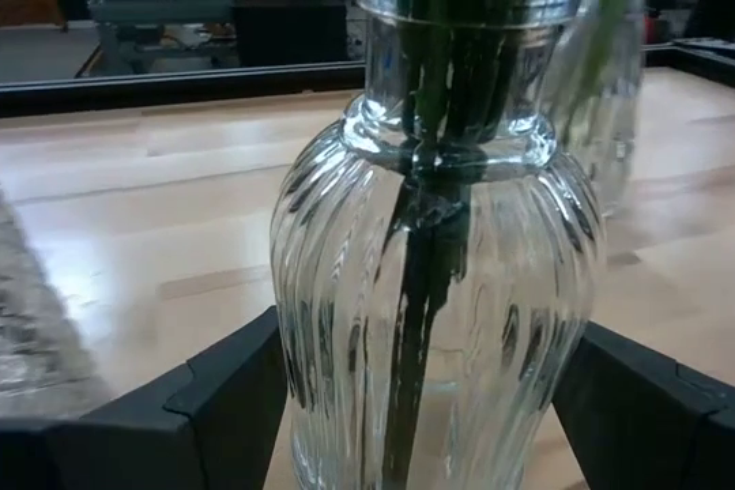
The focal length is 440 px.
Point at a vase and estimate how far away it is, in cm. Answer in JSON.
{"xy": [437, 233], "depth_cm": 6.8}
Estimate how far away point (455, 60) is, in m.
0.062
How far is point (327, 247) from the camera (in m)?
0.074
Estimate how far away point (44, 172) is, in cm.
24.2
